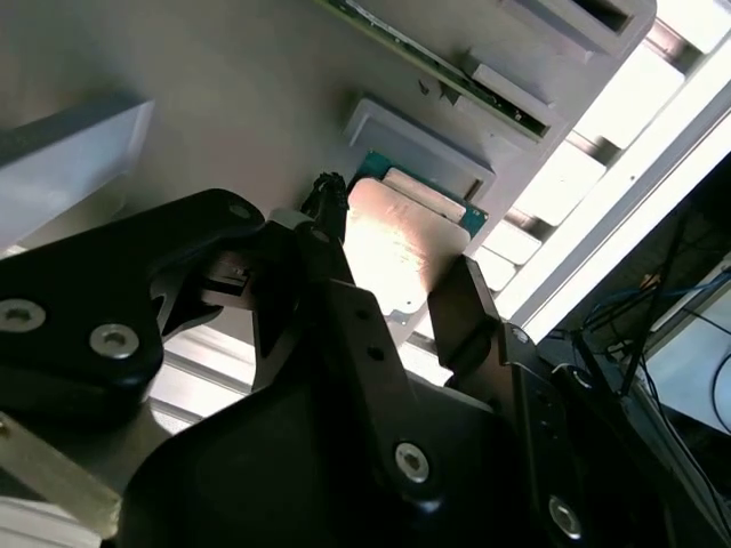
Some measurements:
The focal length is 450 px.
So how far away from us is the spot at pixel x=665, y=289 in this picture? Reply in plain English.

The spot at pixel x=665, y=289 sits 98.0 cm from the camera.

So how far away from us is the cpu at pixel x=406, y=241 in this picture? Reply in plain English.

The cpu at pixel x=406, y=241 sits 15.0 cm from the camera.

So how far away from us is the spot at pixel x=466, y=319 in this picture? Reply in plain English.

The spot at pixel x=466, y=319 sits 13.8 cm from the camera.

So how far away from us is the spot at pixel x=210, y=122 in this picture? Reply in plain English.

The spot at pixel x=210, y=122 sits 17.2 cm from the camera.

